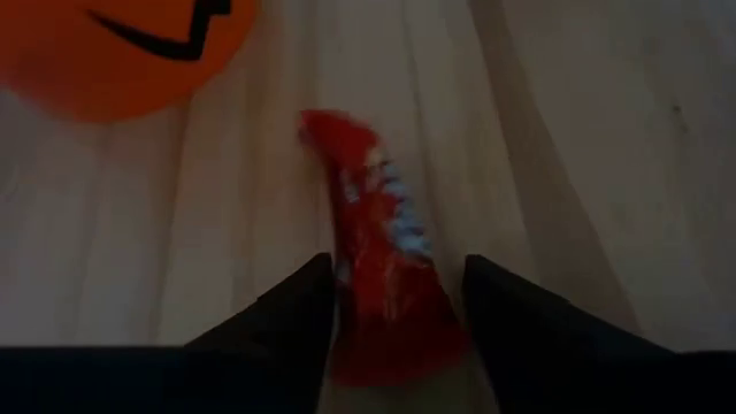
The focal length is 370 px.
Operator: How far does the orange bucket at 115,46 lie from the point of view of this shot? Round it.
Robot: 12 cm
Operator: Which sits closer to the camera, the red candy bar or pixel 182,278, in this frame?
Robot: the red candy bar
